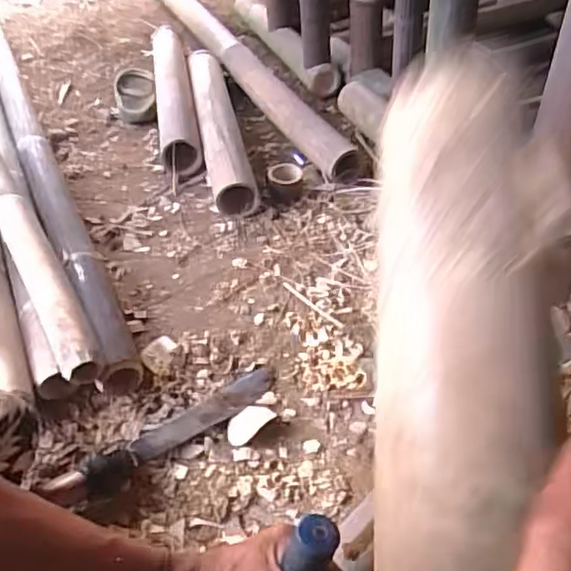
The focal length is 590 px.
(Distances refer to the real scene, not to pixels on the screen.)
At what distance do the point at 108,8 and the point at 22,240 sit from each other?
50.49 inches

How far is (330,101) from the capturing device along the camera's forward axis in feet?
4.549

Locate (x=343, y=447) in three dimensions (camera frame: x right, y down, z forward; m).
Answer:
(0.070, 0.194, 0.711)

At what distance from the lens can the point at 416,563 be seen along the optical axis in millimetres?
188

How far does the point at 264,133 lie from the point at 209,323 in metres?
0.569

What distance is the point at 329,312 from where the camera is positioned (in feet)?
2.836

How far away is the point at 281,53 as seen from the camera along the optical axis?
145.1 cm

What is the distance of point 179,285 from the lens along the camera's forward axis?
0.925 m

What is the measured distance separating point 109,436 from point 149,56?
3.928 feet

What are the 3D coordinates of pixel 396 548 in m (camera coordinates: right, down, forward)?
(0.036, 0.086, 0.193)

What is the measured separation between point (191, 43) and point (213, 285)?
3.027ft

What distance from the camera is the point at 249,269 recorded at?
3.091ft

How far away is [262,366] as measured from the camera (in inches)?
31.48

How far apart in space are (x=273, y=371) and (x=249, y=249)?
26.3cm

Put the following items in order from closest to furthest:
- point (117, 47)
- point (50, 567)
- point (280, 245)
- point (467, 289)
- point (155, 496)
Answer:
1. point (467, 289)
2. point (50, 567)
3. point (155, 496)
4. point (280, 245)
5. point (117, 47)

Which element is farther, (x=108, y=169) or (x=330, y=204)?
(x=108, y=169)

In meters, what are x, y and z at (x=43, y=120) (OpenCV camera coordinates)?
(-0.549, -0.374, 1.344)

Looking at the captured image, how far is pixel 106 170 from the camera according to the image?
118.6 centimetres

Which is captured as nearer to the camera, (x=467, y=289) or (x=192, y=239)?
(x=467, y=289)

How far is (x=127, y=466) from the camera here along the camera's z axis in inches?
27.16

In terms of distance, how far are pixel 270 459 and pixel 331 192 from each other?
55.8 cm

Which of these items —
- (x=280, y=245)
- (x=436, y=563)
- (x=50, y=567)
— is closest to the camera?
(x=436, y=563)

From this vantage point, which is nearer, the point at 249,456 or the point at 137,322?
the point at 249,456
